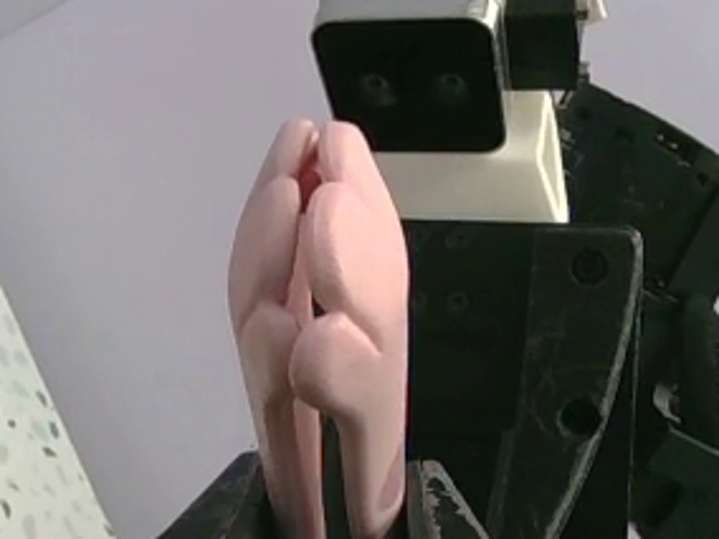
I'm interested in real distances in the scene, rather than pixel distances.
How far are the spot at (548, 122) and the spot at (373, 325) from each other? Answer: 15 centimeters
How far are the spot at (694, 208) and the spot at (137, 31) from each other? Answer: 65 centimeters
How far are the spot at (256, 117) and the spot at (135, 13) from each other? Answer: 14 centimeters
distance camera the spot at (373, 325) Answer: 11 centimeters
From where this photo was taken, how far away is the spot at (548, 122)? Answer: 24 centimeters
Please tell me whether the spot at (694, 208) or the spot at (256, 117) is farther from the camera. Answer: the spot at (256, 117)
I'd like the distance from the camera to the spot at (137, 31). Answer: 86 centimeters
